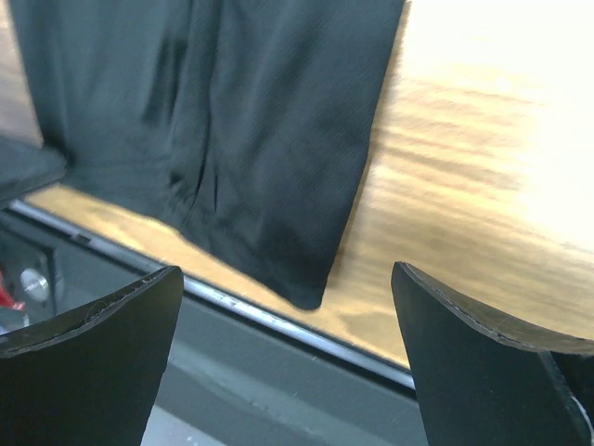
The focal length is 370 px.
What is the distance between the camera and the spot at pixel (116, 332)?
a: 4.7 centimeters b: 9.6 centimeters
b: 9.6 centimeters
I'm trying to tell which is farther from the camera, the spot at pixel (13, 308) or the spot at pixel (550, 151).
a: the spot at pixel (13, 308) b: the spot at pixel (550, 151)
a: the spot at pixel (13, 308)
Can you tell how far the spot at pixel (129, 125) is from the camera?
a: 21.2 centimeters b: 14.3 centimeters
a: 21.2 centimeters
